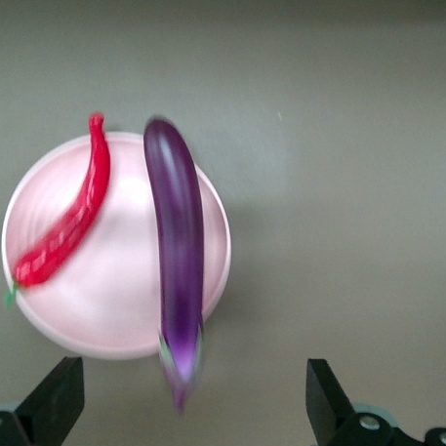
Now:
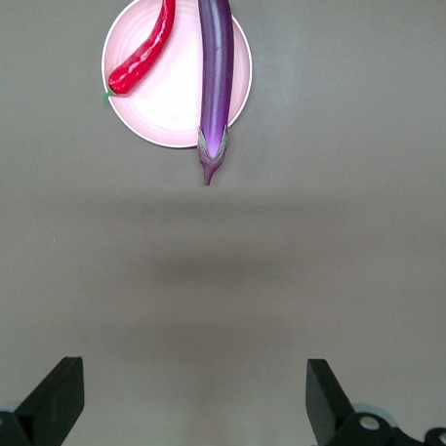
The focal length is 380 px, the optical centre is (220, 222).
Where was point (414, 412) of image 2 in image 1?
out of view
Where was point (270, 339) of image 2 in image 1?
out of view
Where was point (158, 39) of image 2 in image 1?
[87, 205]
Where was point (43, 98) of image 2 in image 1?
out of view
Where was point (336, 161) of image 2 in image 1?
[352, 338]
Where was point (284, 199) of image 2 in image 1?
[287, 397]
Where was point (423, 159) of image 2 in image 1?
out of view
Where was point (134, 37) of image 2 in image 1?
[51, 201]
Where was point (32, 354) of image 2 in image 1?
out of view
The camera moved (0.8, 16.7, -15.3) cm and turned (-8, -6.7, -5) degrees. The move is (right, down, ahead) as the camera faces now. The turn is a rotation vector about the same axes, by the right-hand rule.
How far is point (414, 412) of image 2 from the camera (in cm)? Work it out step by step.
In image 1: out of view, so can't triangulate
Depth: about 63.4 cm
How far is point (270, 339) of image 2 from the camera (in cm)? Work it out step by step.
In image 1: out of view, so can't triangulate
Depth: about 60.6 cm
